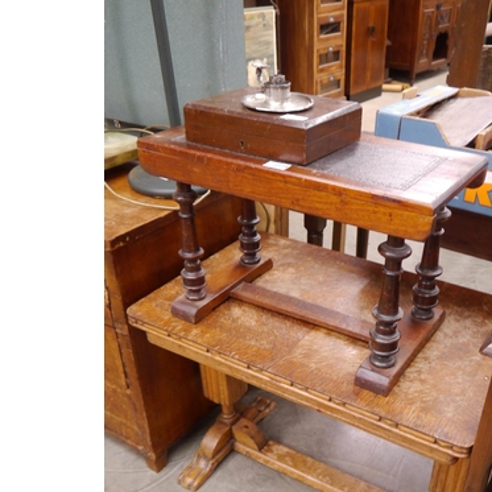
Please, the length of the wooden box?
[1] 0.39 m [2] 0.61 m
[1] 0.39 m
From this vantage point, how far off is the table top seen at x=337, y=355?
[1] 2.09 m [2] 3.20 m
[1] 2.09 m
Which one is closer up, the wooden plank seen at x=333, y=483 or the wooden box?
[1] the wooden box [2] the wooden plank
[1] the wooden box
